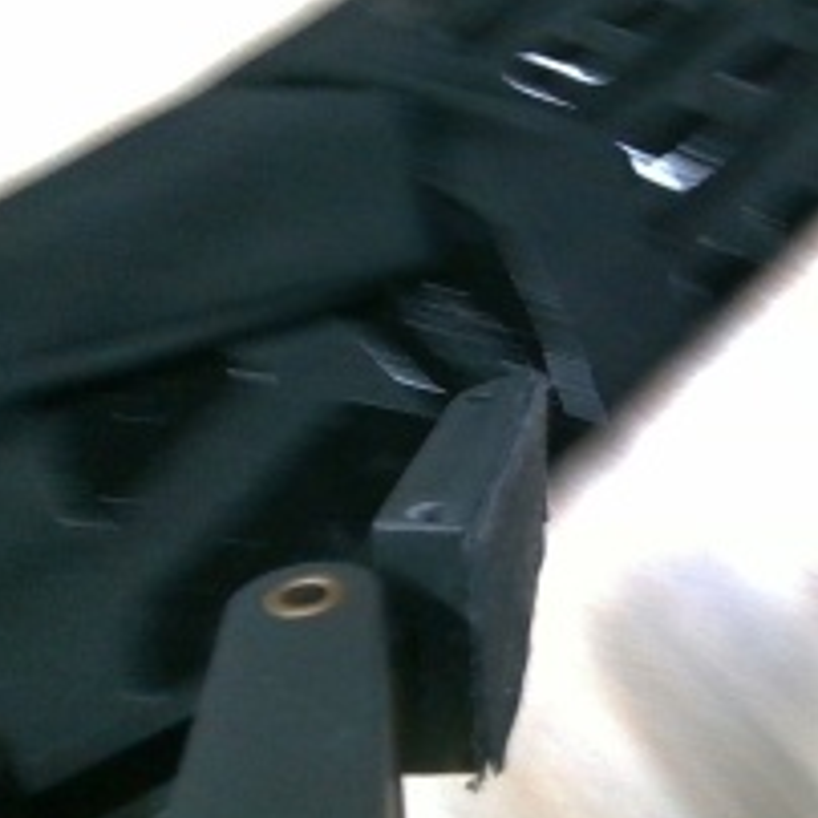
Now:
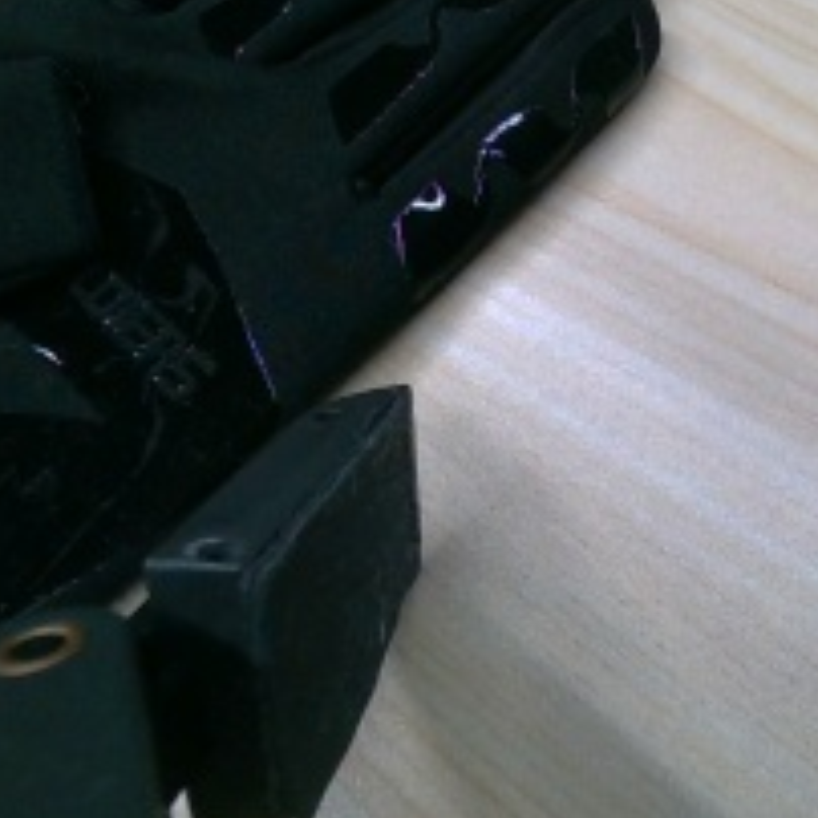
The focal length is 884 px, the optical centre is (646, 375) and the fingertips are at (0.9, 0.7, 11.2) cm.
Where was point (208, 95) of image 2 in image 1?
[518, 135]
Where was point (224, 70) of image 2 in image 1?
[530, 114]
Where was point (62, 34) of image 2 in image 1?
[395, 67]
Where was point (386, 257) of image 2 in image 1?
[662, 298]
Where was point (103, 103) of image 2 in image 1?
[431, 134]
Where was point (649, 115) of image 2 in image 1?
out of view
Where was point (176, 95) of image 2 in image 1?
[491, 133]
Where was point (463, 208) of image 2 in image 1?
[726, 257]
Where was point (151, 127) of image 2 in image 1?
[472, 160]
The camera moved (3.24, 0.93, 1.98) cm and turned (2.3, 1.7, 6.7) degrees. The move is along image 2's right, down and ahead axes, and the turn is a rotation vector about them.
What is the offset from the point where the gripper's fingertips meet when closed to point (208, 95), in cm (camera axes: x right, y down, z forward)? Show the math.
In image 1: (518, 135)
Lens distortion: small
With the camera's turn undone = (518, 135) rotated by (-2.3, -1.7, -6.7) degrees = (468, 189)
Disparity in x = 468 - 208 = 260 px
Pixels from centre = 468 - 646 = -178 px
Depth = (focal length × move right - pixels from centre × move ahead) / disparity = (884 × 3.24 - (-178) × 1.98) / 260 = (2864.16 - (-352.44)) / 260 = 3216.6 / 260 = 12.4 cm
Right of the camera = (x - centre x) × depth / focal length = (208 - 646) × 12.4 / 884 = -6.1 cm
Down from the camera = (y - centre y) × depth / focal length = (95 - 375) × 12.4 / 884 = -3.9 cm
Offset = (right, down, depth) - fingertips = (-6.1, -3.9, 12.4) - (0.9, 0.7, 11.2) = (-7.0, -4.6, 1.2) cm
Between the fingers? no
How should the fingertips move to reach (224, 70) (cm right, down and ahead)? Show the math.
In image 1: (530, 114)
Lens distortion: small
With the camera's turn undone = (530, 114) rotated by (-2.3, -1.7, -6.7) degrees = (477, 168)
Disparity in x = 477 - 224 = 253 px
Pixels from centre = 477 - 646 = -169 px
Depth = (focal length × move right - pixels from centre × move ahead) / disparity = (884 × 3.24 - (-169) × 1.98) / 253 = (2864.16 - (-334.62)) / 253 = 3198.78 / 253 = 12.6 cm
Right of the camera = (x - centre x) × depth / focal length = (224 - 646) × 12.6 / 884 = -6.0 cm
Down from the camera = (y - centre y) × depth / focal length = (70 - 375) × 12.6 / 884 = -4.3 cm
Offset = (right, down, depth) - fingertips = (-6.0, -4.3, 12.6) - (0.9, 0.7, 11.2) = (-6.9, -5.0, 1.4) cm
Between the fingers? no
